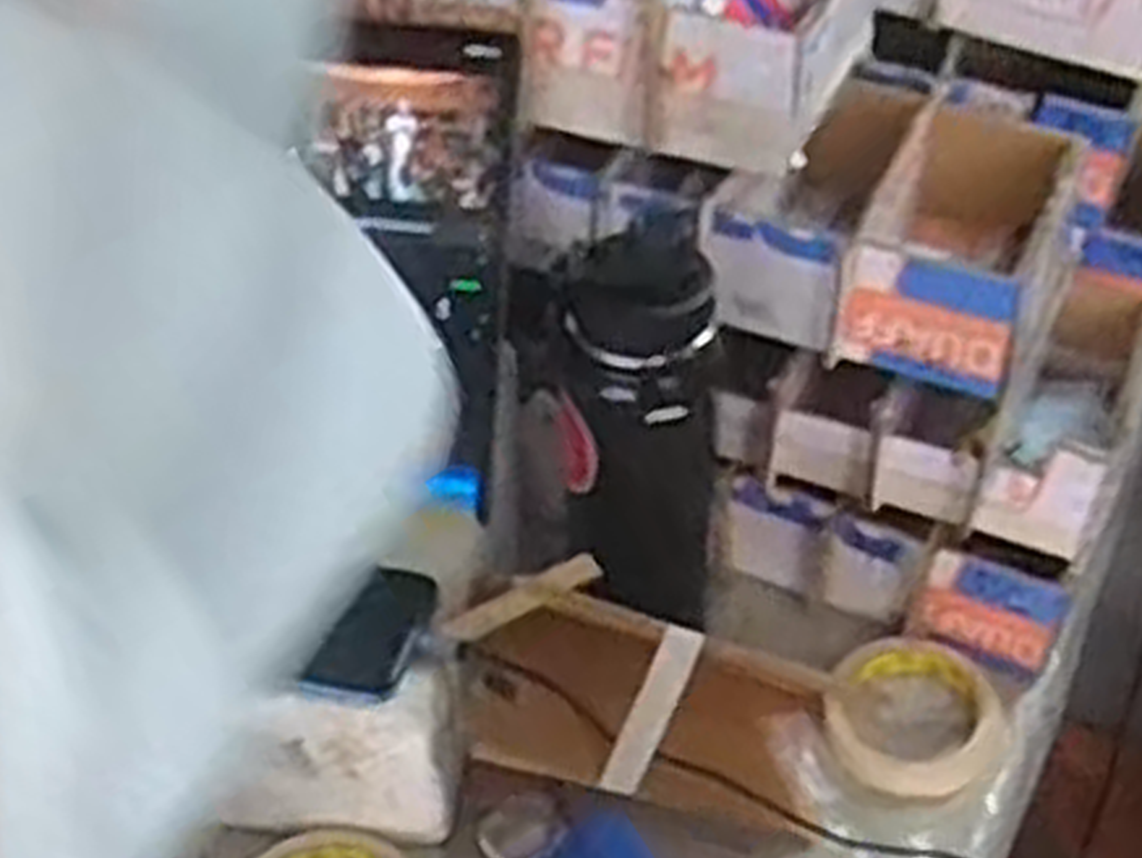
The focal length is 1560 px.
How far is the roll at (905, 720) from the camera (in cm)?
86.2
